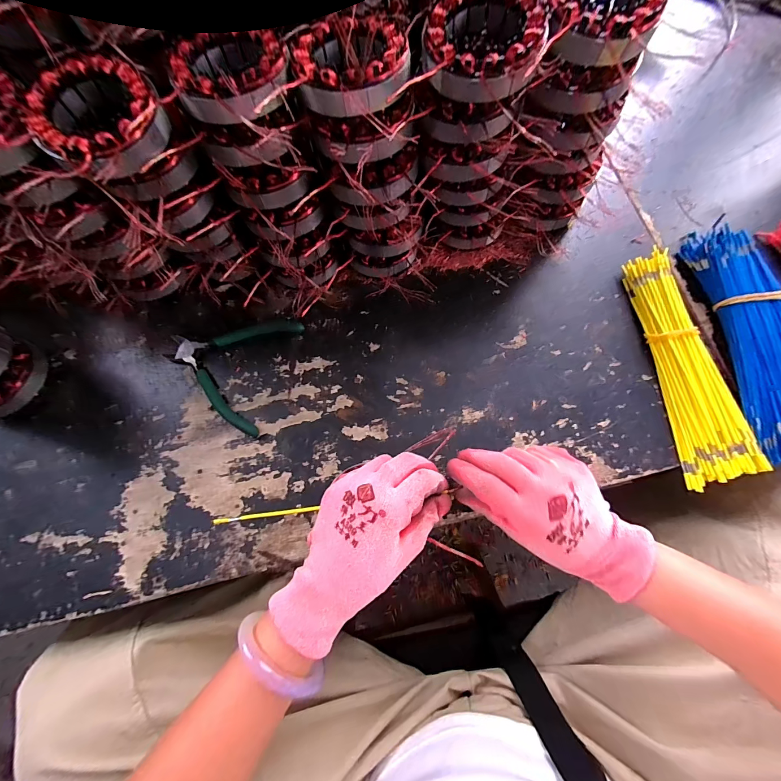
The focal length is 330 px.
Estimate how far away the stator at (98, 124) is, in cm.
23.8
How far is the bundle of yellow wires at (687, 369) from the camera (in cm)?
34.3
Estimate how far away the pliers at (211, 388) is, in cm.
36.5
